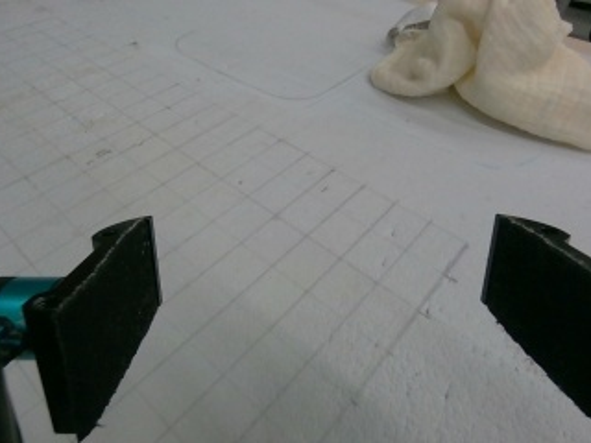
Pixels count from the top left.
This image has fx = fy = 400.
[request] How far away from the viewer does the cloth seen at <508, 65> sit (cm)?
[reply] 23.7 centimeters
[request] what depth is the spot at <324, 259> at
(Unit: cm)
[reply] 17.8 centimeters
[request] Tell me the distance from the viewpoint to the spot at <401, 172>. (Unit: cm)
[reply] 22.2 centimeters
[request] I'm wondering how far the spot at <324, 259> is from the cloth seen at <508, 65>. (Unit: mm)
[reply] 165 millimeters
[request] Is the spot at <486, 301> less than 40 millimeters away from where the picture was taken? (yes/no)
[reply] no
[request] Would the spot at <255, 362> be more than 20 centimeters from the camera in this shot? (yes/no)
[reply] no
